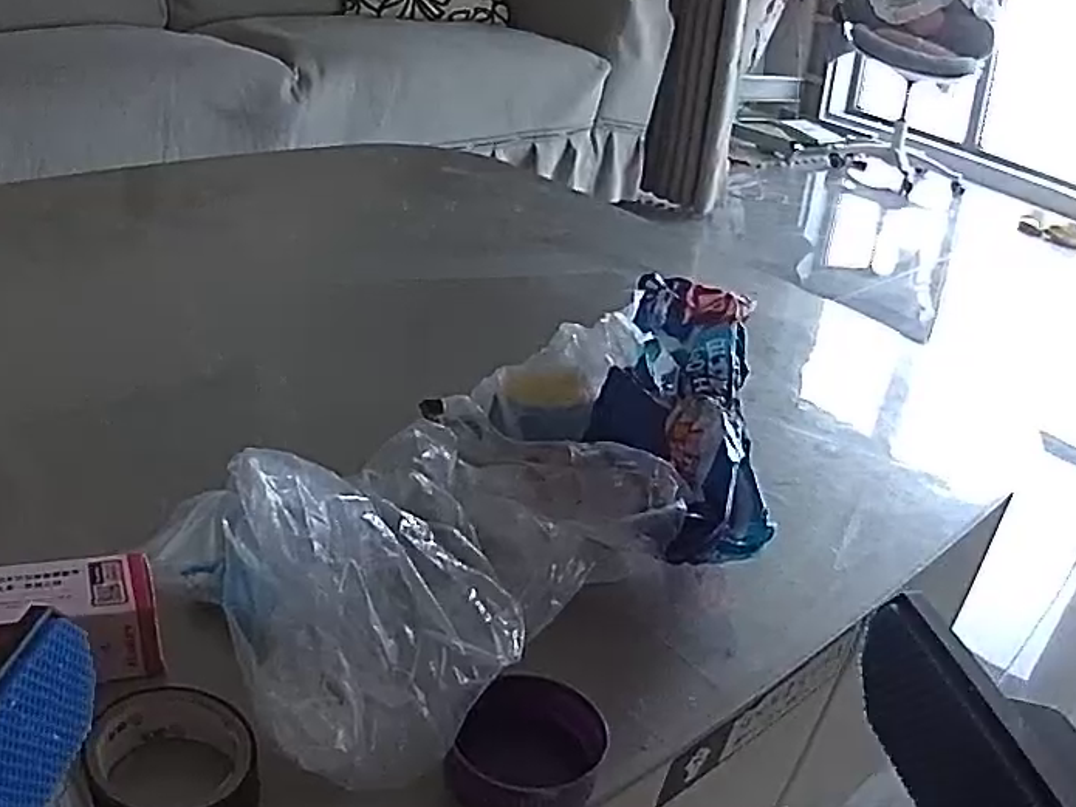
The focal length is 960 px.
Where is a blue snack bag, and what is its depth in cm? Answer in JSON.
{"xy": [672, 408], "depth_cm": 32.6}
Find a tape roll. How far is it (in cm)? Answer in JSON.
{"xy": [172, 772], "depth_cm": 23.8}
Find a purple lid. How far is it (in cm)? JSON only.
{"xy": [525, 758], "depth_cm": 25.8}
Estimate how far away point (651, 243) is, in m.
0.708
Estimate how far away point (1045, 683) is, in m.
0.874
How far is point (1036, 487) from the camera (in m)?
1.273
